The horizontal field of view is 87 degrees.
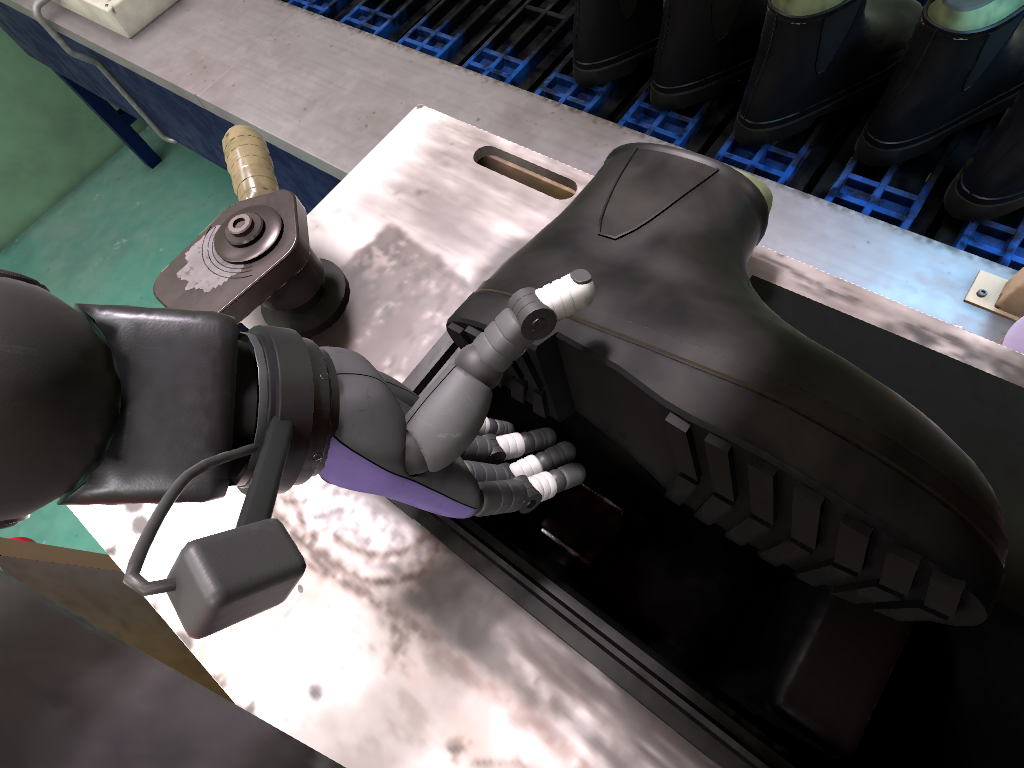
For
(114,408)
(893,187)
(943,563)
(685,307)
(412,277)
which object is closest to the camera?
(114,408)

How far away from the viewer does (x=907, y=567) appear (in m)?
0.20

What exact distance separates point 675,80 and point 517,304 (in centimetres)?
65.0

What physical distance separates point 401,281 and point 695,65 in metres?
0.55

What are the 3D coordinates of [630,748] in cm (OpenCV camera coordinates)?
(5.8, 17.9, 26.6)

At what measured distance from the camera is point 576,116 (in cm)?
73.5

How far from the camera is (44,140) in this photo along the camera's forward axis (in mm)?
1867

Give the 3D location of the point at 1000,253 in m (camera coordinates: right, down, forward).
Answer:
(0.540, -0.144, 0.599)

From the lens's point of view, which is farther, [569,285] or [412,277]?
[412,277]

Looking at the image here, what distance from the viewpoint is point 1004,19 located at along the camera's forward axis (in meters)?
0.52

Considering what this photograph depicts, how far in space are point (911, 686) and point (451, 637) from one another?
0.32 meters

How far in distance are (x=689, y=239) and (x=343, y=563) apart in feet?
0.90

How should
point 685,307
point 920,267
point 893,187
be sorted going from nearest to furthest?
point 685,307, point 920,267, point 893,187

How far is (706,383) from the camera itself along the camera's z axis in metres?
0.23

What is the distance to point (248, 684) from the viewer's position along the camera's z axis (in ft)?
1.00

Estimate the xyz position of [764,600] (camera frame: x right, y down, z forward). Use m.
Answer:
(0.196, 0.168, 0.421)

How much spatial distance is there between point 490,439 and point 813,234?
1.578 ft

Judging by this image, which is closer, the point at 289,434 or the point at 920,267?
the point at 289,434

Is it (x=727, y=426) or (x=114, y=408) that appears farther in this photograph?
(x=727, y=426)

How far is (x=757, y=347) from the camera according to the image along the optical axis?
0.23m

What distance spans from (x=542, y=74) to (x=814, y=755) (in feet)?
3.03

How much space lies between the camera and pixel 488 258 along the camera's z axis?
405 millimetres

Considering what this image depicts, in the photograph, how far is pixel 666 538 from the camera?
1.631 feet
